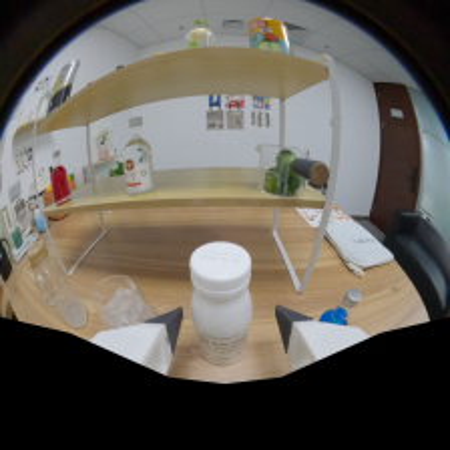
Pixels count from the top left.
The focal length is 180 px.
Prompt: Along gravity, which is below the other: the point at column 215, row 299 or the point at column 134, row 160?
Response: It's the point at column 215, row 299.

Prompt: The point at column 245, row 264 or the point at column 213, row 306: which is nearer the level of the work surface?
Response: It's the point at column 213, row 306.

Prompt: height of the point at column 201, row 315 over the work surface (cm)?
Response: It's 11.2 centimetres up.

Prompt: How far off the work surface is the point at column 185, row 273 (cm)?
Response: Its height is 0.0 centimetres.

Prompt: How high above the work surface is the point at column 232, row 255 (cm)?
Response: Its height is 15.0 centimetres.

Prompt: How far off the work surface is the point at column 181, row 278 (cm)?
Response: It's 0.0 centimetres up.

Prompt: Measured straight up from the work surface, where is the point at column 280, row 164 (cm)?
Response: It's 19.6 centimetres up.

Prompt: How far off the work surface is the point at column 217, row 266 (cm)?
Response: Its height is 15.0 centimetres.

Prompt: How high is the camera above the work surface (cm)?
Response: It's 21.8 centimetres up.

